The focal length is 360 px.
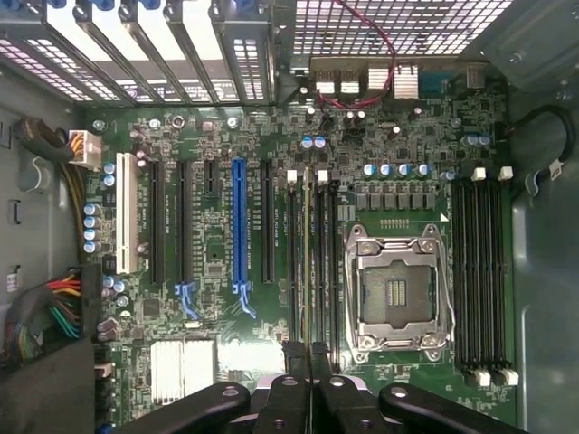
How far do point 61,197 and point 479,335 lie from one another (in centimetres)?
32.2

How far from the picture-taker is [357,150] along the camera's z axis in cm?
27.1

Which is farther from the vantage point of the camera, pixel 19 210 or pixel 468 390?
pixel 468 390

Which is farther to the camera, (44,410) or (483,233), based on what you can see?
(483,233)

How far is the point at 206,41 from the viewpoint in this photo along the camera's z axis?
0.180 meters

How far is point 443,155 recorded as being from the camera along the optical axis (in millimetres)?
272

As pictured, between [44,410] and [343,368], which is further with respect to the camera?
[343,368]

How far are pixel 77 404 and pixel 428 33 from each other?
311mm

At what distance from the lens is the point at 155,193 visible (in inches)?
10.40

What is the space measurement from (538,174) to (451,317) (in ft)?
0.387

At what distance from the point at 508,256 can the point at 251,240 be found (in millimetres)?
197

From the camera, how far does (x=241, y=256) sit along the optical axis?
0.264 metres

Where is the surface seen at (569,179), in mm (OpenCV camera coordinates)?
(175, -26, 220)

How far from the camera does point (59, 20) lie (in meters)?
0.162

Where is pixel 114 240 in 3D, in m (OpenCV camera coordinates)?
(-0.130, 0.015, 0.263)

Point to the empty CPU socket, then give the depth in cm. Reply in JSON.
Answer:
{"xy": [397, 289], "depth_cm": 26.6}

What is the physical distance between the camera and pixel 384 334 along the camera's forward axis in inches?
10.36

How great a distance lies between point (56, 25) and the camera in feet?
0.541

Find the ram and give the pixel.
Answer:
(308, 262)
